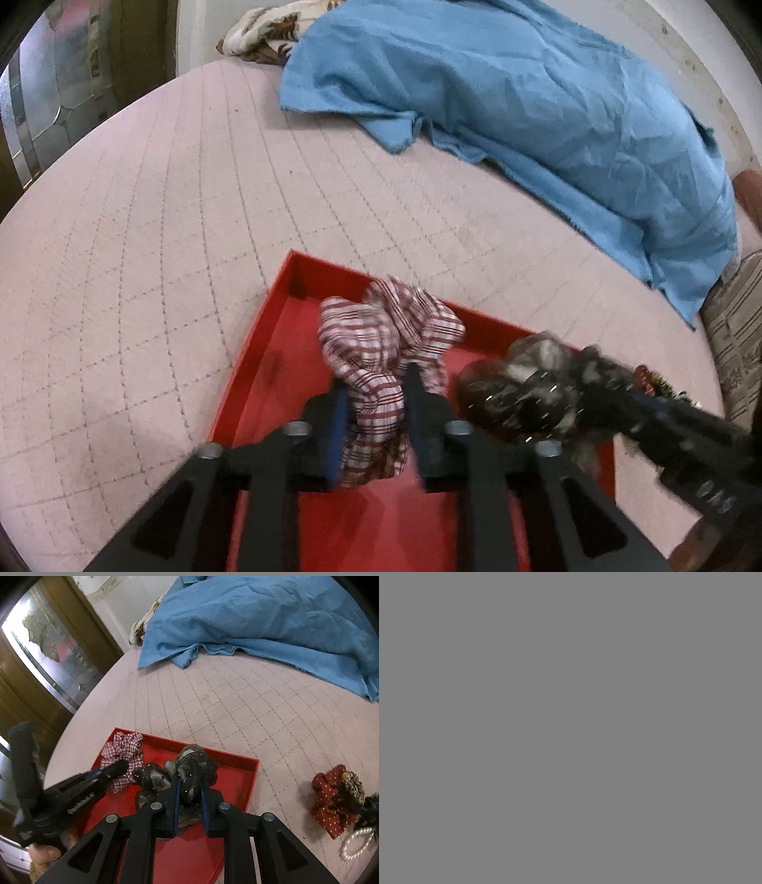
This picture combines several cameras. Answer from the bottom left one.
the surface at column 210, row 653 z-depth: 33.6 cm
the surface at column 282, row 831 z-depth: 4.9 cm
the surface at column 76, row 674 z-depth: 66.8 cm
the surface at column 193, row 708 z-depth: 25.2 cm
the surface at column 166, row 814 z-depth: 6.9 cm
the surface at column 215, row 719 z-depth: 22.4 cm
